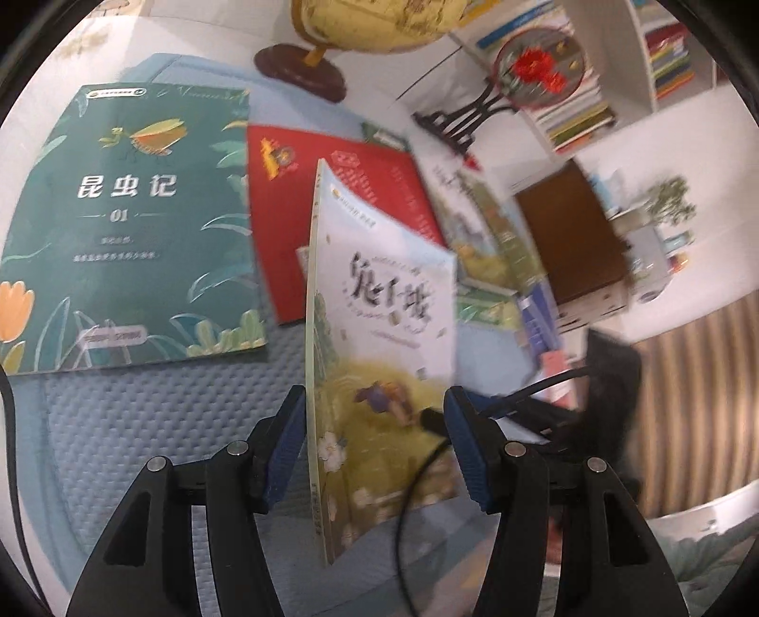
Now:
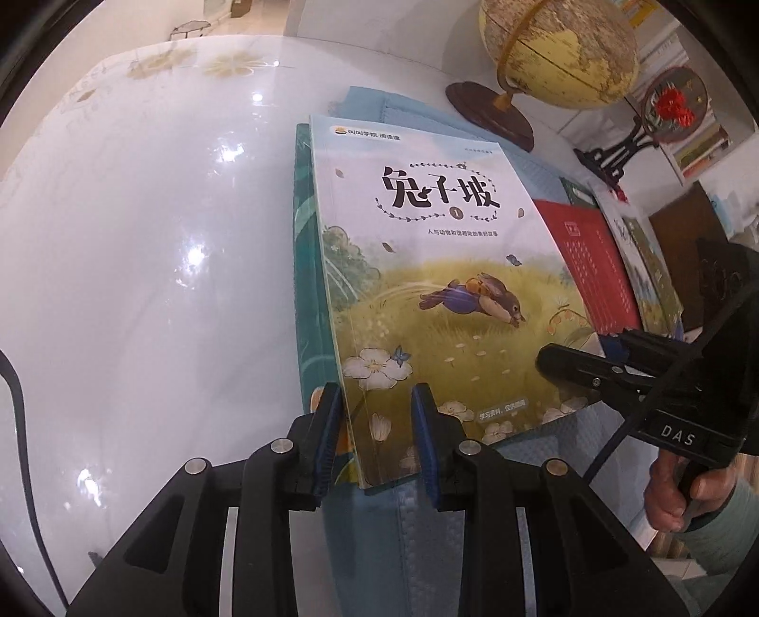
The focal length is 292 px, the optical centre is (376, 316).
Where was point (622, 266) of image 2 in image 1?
[427, 204]
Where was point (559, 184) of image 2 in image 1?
[357, 127]
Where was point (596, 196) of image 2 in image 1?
[409, 143]
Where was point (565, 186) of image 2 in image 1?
[366, 129]
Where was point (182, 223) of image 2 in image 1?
out of view
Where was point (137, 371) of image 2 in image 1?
out of view
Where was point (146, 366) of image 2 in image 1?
out of view
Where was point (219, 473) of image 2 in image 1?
on the gripper
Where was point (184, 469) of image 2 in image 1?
on the gripper
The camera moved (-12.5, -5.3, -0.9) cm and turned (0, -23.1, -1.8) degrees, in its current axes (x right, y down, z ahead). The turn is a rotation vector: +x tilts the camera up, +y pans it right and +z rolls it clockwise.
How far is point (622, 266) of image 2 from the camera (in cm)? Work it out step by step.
Match in image 1: (427, 204)
Lens distortion: too large to triangulate
Depth by eye ≈ 25.5 cm
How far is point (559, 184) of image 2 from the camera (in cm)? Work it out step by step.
Match in image 1: (357, 127)
Lens distortion: too large to triangulate
Depth by eye ≈ 27.7 cm
